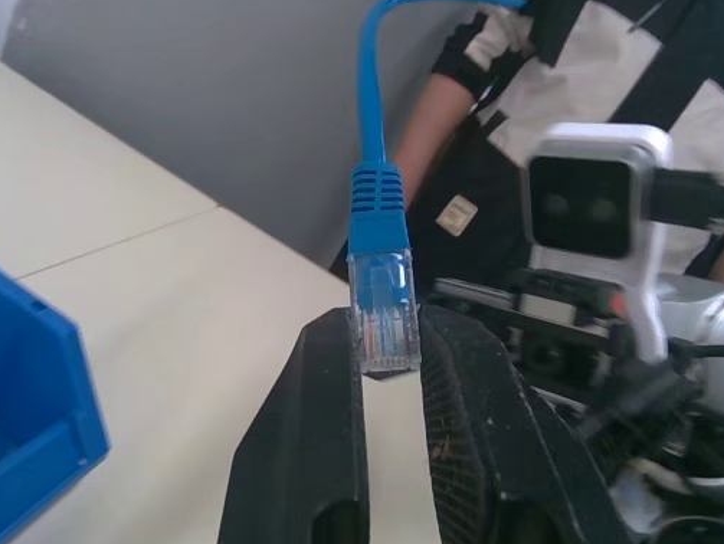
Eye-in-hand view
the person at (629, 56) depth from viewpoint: 76 cm
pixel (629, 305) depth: 21 cm
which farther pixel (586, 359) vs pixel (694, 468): Pixel (694, 468)
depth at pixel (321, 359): 8 cm
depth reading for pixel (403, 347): 9 cm
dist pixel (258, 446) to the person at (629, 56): 84 cm
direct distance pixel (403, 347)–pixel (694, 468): 28 cm
